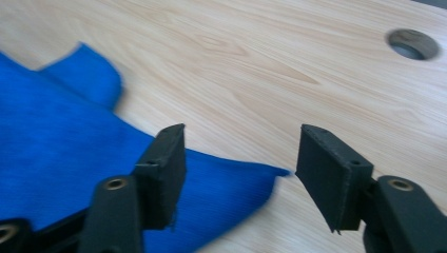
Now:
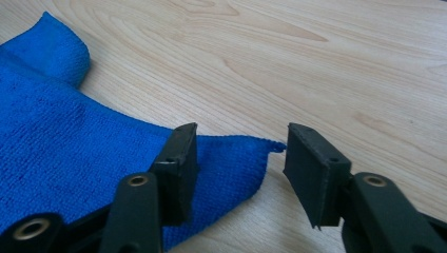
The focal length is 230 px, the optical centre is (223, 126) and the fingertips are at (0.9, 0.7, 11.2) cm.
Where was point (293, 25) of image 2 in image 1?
[292, 68]
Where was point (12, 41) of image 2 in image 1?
[55, 66]
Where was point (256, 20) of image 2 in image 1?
[261, 61]
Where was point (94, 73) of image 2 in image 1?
[126, 98]
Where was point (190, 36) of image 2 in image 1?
[206, 71]
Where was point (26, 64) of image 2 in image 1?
[67, 87]
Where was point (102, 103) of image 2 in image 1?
[134, 125]
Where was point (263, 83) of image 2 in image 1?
[267, 116]
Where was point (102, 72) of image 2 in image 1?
[133, 98]
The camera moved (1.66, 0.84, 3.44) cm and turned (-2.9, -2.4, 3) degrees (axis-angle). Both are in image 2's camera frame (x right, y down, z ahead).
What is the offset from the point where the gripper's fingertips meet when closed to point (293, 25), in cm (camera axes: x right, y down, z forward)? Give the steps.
In image 1: (292, 68)
Lens distortion: small
With the camera's turn undone = (292, 68) rotated by (2.9, 2.4, -3) degrees = (300, 51)
Disparity in y = 51 - 25 = 26 px
Pixels from centre = 51 - 126 = -75 px
Depth = (focal length * move down - pixels from centre * move ahead) / disparity = (230 * 0.84 - (-75) * 3.44) / 26 = (193.2 - (-258)) / 26 = 451.2 / 26 = 17.4 cm
Right of the camera = (x - centre x) * depth / focal length = (293 - 223) * 17.4 / 230 = 5.3 cm
Down from the camera = (y - centre y) * depth / focal length = (25 - 126) * 17.4 / 230 = -7.6 cm
Offset = (right, down, depth) - fingertips = (5.3, -7.6, 17.4) - (0.9, 0.7, 11.2) = (4.4, -8.3, 6.2) cm
Between the fingers? no
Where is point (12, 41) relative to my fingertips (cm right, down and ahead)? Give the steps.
In image 1: (55, 66)
Lens distortion: small
With the camera's turn undone = (55, 66) rotated by (2.9, 2.4, -3) degrees = (64, 64)
Disparity in x = 64 - 12 = 52 px
Pixels from centre = 64 - 223 = -159 px
Depth = (focal length * move right - pixels from centre * move ahead) / disparity = (230 * 1.66 - (-159) * 3.44) / 52 = (381.8 - (-546.96)) / 52 = 928.76 / 52 = 17.9 cm
Right of the camera ~ -16.6 cm
Down from the camera ~ -6.6 cm
Offset = (right, down, depth) - fingertips = (-16.6, -6.6, 17.9) - (0.9, 0.7, 11.2) = (-17.5, -7.3, 6.7) cm
Between the fingers? no
